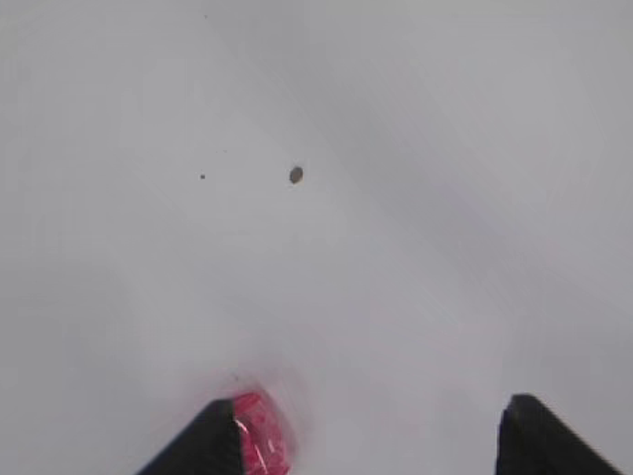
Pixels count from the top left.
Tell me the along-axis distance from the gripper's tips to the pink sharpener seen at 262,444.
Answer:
12.3 centimetres
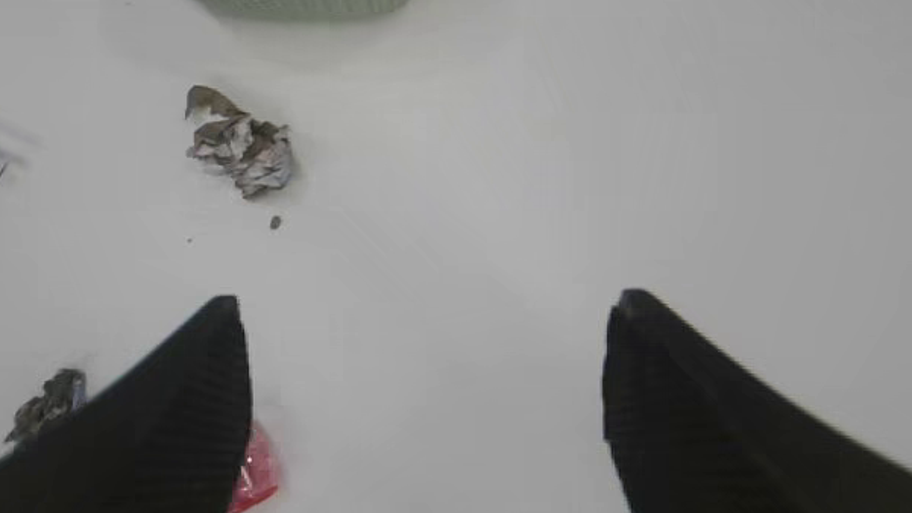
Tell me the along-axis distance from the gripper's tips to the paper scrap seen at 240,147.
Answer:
24.0 centimetres
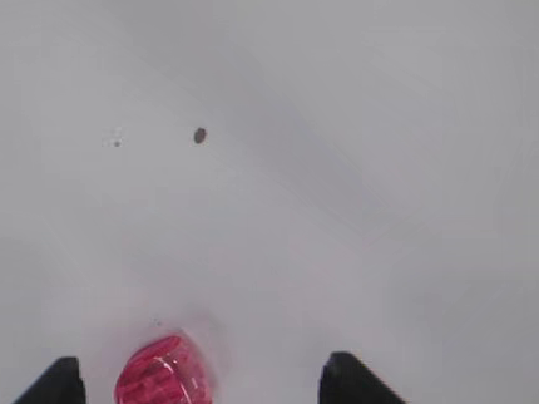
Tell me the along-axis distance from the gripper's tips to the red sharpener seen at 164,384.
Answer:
12.6 centimetres
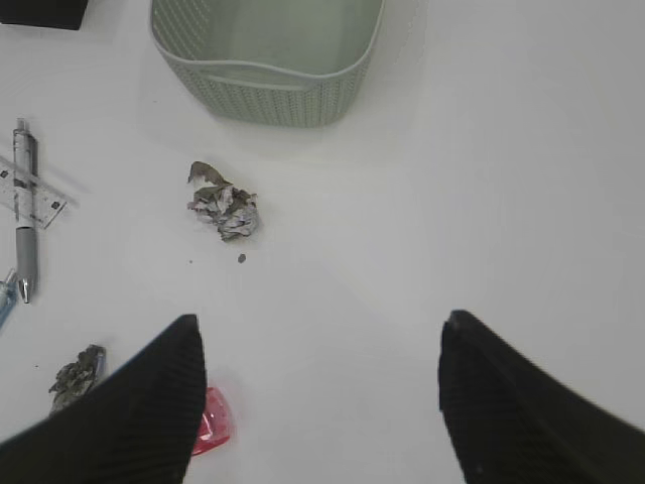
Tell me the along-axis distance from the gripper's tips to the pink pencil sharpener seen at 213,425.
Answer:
14.0 centimetres
